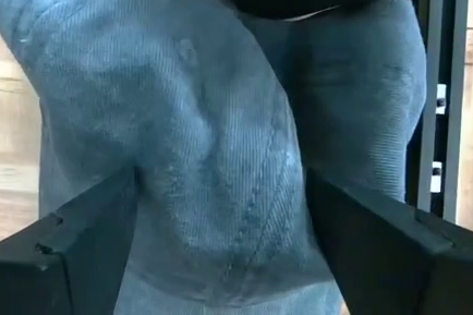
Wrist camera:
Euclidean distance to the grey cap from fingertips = 4 centimeters
